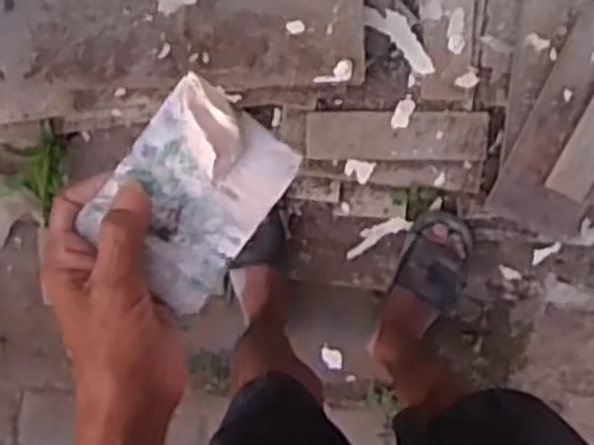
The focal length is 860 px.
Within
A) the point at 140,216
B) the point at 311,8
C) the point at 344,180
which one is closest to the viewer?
the point at 140,216

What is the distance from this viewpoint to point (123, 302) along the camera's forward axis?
1.418 ft

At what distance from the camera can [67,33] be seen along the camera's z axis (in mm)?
1247

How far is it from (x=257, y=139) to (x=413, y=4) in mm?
917

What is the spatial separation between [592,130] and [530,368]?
42.0cm

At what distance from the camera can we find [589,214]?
1.403 meters

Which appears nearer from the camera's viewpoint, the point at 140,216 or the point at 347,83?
the point at 140,216

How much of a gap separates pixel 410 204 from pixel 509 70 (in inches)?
10.24

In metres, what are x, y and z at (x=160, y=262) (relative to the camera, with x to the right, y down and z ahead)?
(-0.072, 0.021, 0.455)

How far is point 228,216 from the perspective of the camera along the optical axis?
0.456 metres

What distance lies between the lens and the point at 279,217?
1.386 m

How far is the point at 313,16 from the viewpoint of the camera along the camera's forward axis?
1.238 m

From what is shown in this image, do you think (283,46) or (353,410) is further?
(353,410)

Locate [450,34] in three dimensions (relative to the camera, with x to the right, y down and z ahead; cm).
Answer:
(23.3, -28.7, 130.5)

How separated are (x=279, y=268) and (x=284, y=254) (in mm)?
27

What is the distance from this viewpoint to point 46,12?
1.242 m

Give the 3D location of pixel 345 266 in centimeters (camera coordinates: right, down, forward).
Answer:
(8.1, 7.2, 143.4)

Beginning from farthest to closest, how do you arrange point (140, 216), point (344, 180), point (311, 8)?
1. point (344, 180)
2. point (311, 8)
3. point (140, 216)

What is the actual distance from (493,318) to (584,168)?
0.295m

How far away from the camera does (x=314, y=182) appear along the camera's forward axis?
137.7 centimetres

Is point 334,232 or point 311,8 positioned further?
point 334,232

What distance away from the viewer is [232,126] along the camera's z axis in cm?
44.2

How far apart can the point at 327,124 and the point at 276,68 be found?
13.7 cm
